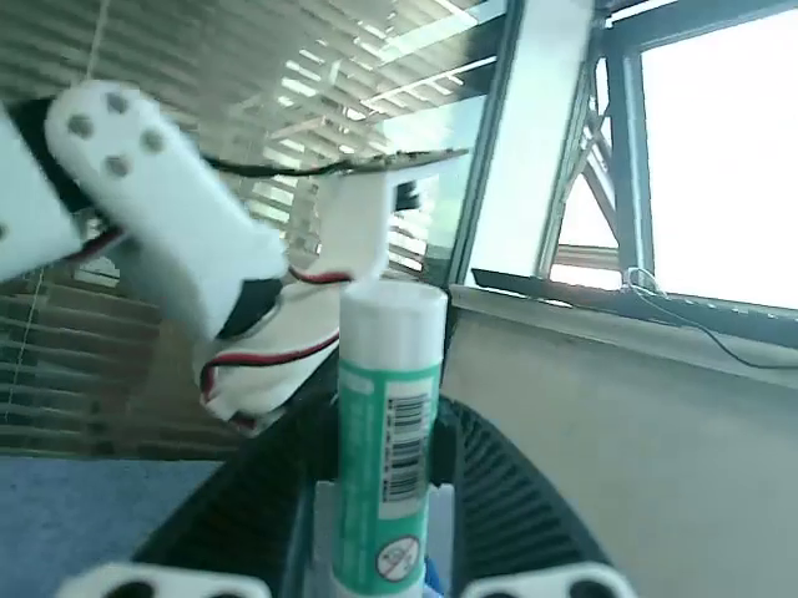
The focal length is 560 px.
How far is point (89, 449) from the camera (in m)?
0.626
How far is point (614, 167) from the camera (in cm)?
98.2
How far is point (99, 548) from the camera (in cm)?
45.1
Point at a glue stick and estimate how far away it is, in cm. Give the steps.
Location: (392, 318)
Endpoints: (340, 438), (430, 441)
Apparent size = √((430 − 340)² + (441 − 438)²) = 90 px
True size ≈ 1.9 cm
Distance from the camera = focal length × true size / apparent size = 560 × 1.9 / 90 = 11.8 cm
